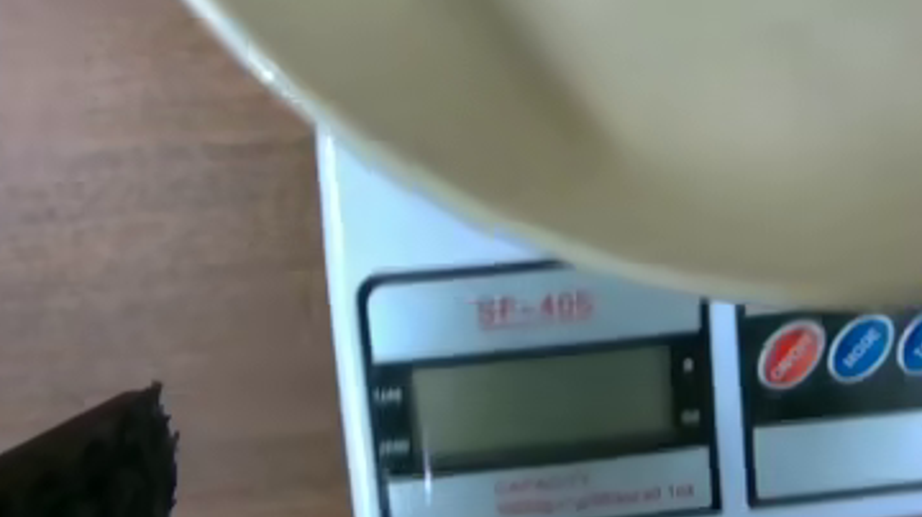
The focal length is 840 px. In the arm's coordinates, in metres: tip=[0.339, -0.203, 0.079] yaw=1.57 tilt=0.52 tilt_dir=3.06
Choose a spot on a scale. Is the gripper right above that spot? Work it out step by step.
Scale: at (595, 415)
Going straight down, the gripper lands at: (558, 347)
Offset right in the image ≈ 0.007 m
Offset up in the image ≈ -0.014 m
Image right, in the arm's axes = (cos(yaw), sin(yaw)) = (cos(1.57), sin(1.57)) = (0.001, 1.000)
Image up, in the arm's axes = (-sin(yaw), cos(yaw)) = (-1.000, 0.001)
Move = offset right × image right + offset up × image up = 0.007 × (0.001, 1.000) + (-0.014) × (-1.000, 0.001) = (0.014, 0.007) m
Goal = tip + move = (0.339, -0.203) + (0.014, 0.007) = (0.353, -0.196) m
Distance to move = √(0.014² + 0.007²) = 0.016 m
Lined up (within 0.02 m)? 0.016 < 0.02, so yes
